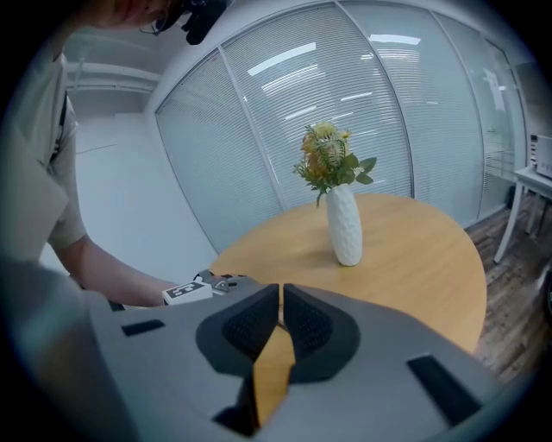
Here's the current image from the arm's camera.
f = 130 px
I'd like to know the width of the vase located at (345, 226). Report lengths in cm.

7.1 cm.

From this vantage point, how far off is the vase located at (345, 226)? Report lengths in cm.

25.7 cm.

